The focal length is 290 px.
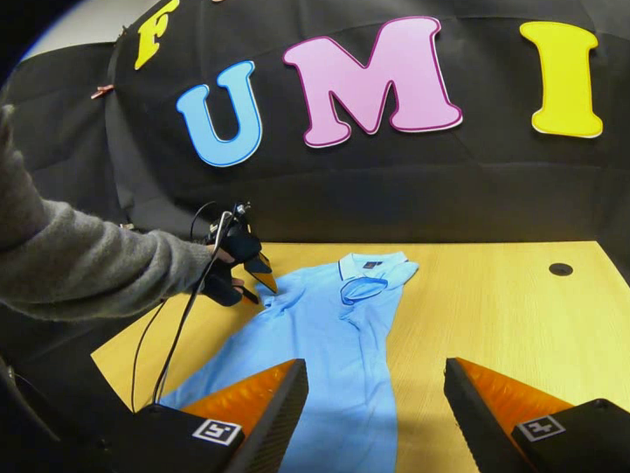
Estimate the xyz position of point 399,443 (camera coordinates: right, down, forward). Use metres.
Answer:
(0.075, 0.253, 0.211)

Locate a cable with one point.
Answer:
(178, 336)

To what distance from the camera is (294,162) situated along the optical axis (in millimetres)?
690

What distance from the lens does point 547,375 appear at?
0.695ft

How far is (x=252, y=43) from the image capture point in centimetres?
51.9

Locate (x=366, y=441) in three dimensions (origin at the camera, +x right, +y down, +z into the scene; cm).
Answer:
(4.1, 25.6, 22.6)

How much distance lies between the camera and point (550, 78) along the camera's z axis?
31.5cm

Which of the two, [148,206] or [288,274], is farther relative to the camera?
[148,206]

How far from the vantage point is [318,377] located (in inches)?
13.84

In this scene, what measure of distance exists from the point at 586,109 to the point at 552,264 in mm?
397

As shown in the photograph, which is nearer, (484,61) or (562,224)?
(484,61)

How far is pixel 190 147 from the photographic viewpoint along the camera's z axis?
2.512ft

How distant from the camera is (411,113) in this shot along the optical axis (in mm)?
504

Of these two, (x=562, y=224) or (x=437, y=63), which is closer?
(x=437, y=63)

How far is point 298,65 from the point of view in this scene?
0.523 m

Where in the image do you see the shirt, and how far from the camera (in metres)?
(335, 355), 0.389 metres

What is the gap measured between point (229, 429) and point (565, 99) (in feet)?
2.281

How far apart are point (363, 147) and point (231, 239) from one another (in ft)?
1.199

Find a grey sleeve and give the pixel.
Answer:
[72,267]

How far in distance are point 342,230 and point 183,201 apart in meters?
0.600
